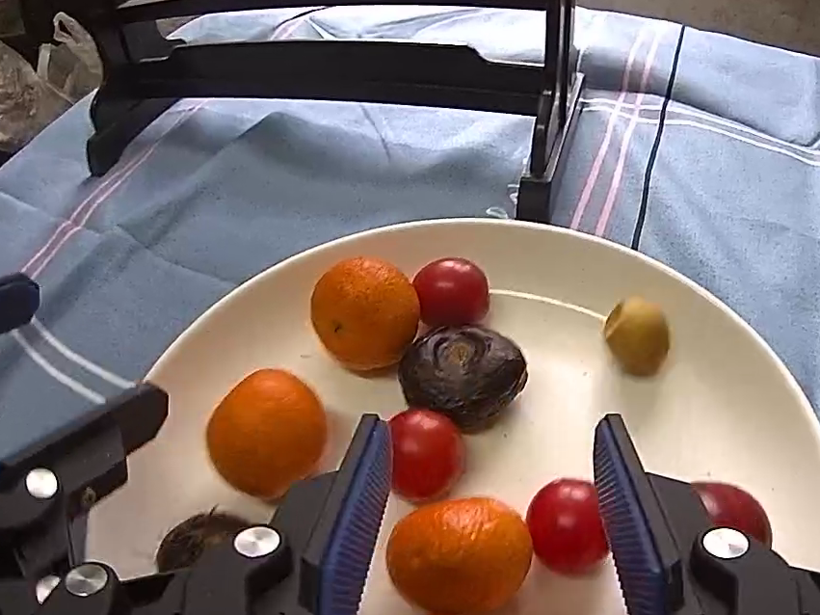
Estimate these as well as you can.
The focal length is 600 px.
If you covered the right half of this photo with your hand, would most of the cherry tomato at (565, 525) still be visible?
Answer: no
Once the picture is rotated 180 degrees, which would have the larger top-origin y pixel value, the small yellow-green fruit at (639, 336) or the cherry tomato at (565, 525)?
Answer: the small yellow-green fruit
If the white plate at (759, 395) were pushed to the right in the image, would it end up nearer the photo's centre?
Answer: no
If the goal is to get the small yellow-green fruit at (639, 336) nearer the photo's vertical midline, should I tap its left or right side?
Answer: right
